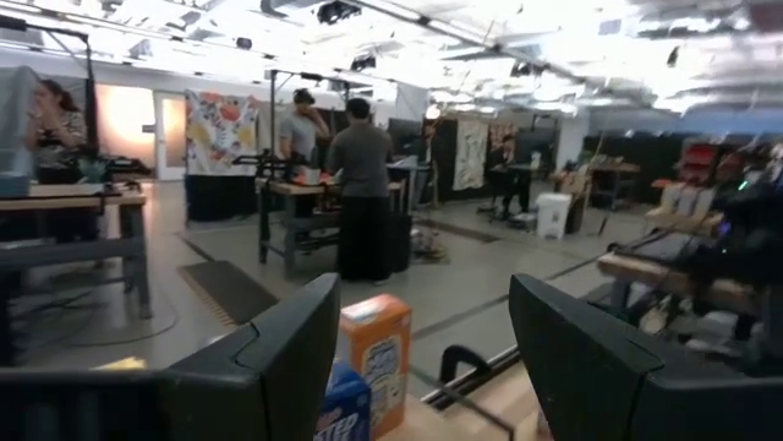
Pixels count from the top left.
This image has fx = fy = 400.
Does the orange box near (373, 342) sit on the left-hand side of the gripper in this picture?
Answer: yes
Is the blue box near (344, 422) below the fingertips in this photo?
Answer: yes
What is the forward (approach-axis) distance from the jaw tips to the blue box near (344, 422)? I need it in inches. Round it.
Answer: around 4 in
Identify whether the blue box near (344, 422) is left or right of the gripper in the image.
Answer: left
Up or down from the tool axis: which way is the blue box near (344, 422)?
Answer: down
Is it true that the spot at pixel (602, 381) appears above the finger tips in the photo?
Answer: no
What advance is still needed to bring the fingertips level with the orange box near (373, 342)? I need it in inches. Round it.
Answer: around 8 in
